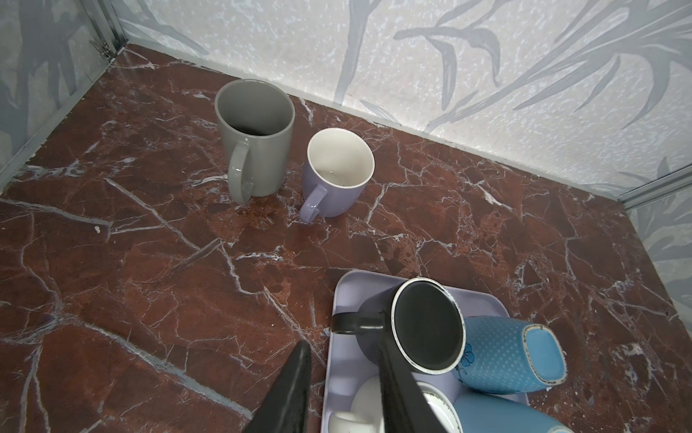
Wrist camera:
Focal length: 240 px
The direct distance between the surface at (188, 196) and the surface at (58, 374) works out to 19.0 centimetres.
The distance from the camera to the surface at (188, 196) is 31.3 centimetres.
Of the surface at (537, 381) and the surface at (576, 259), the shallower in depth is the surface at (537, 381).
